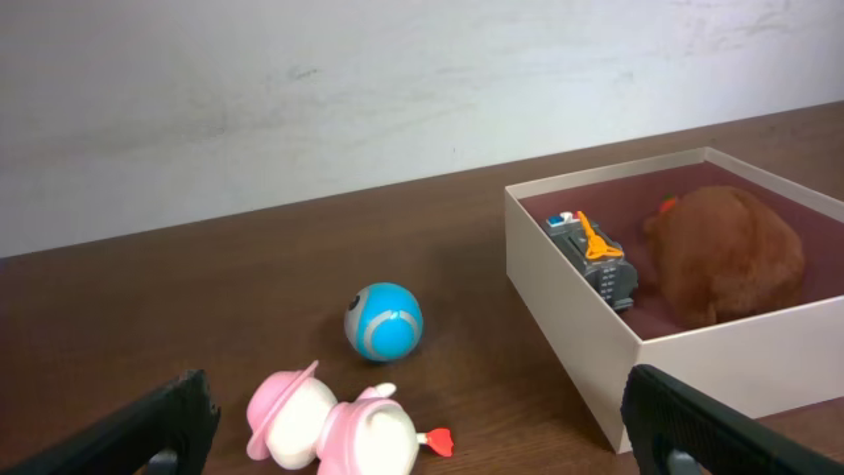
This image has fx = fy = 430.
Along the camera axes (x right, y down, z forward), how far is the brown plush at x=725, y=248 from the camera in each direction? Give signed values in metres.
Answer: (0.211, 0.007, 0.297)
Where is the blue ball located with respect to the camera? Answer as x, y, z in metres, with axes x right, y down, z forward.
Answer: (-0.027, 0.061, 0.304)
